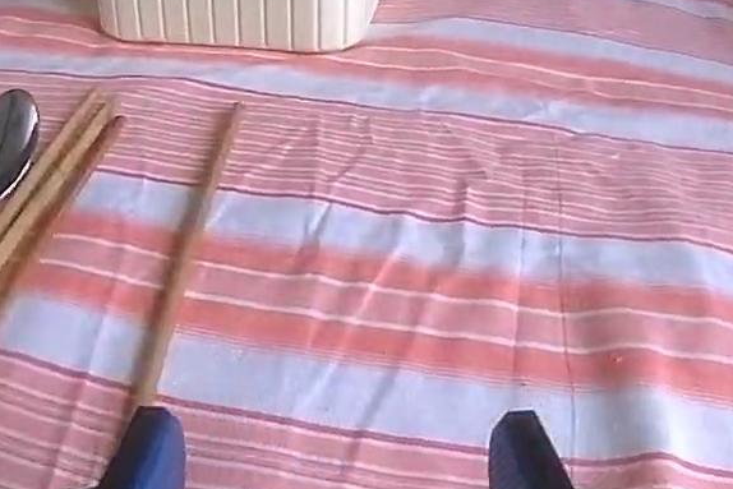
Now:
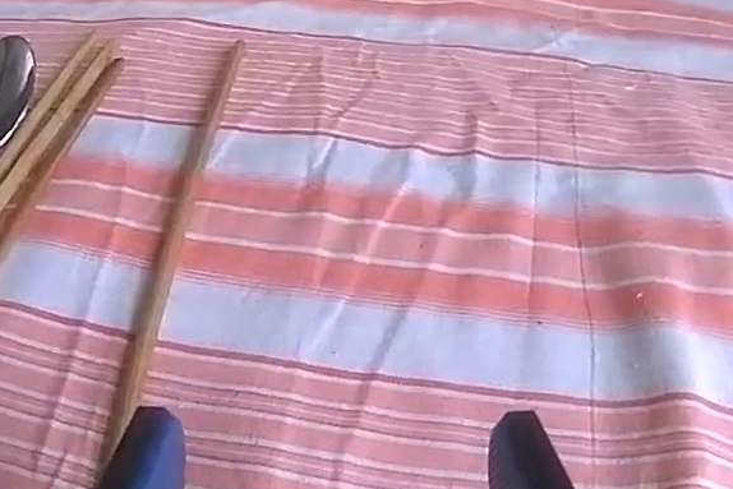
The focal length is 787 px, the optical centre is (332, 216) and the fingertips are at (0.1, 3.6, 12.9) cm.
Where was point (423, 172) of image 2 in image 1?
[413, 237]
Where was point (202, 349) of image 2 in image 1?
[199, 404]
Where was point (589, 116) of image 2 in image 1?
[575, 184]
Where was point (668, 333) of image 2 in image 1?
[646, 396]
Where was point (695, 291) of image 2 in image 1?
[673, 355]
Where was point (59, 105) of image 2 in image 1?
[61, 160]
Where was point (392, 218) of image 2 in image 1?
[383, 282]
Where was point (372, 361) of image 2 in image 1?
[362, 419]
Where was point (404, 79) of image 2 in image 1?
[396, 145]
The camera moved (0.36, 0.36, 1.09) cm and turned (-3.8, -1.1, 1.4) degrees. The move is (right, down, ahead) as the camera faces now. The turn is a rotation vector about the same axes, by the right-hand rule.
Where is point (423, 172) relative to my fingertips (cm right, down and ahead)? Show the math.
Same point in image 1: (413, 237)
Lens distortion: small
Without the rotation = (413, 237) rotated by (3.8, 1.1, -1.4) degrees = (428, 183)
Shift in y = 183 − 172 = 11 px
Pixels from centre = 183 − 216 = -33 px
Depth = (focal length × move down − pixels from centre × move ahead) ÷ shift = (787 × 0.36 − (-33) × 1.09) ÷ 11 = (283.32 − (-35.97)) ÷ 11 = 319.29 ÷ 11 = 29.0 cm
Right of the camera = (x − centre x) × depth ÷ focal length = (423 − 332) × 29.0 ÷ 787 = 3.4 cm
Down from the camera = (y − centre y) × depth ÷ focal length = (172 − 216) × 29.0 ÷ 787 = -1.6 cm
From the fingertips = (right, down, depth) − fingertips = (3.4, -1.6, 29.0) − (0.1, 3.6, 12.9) = (3.3, -5.2, 16.1) cm
Would closing now pinch that exact spot? no
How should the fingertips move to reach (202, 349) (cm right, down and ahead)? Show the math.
Same point in image 1: (199, 404)
Lens distortion: small
Without the rotation = (199, 404) rotated by (3.8, 1.1, -1.4) degrees = (220, 352)
Shift in x = 220 − 202 = 18 px
Pixels from centre = 220 − 332 = -112 px
Depth = (focal length × move right − pixels from centre × move ahead) ÷ shift = (787 × 0.36 − (-112) × 1.09) ÷ 18 = (283.32 − (-122.08)) ÷ 18 = 405.4 ÷ 18 = 22.5 cm
Right of the camera = (x − centre x) × depth ÷ focal length = (202 − 332) × 22.5 ÷ 787 = -3.7 cm
Down from the camera = (y − centre y) × depth ÷ focal length = (349 − 216) × 22.5 ÷ 787 = 3.8 cm
From the fingertips = (right, down, depth) − fingertips = (-3.7, 3.8, 22.5) − (0.1, 3.6, 12.9) = (-3.8, 0.2, 9.6) cm
Would closing now pinch that exact spot? no
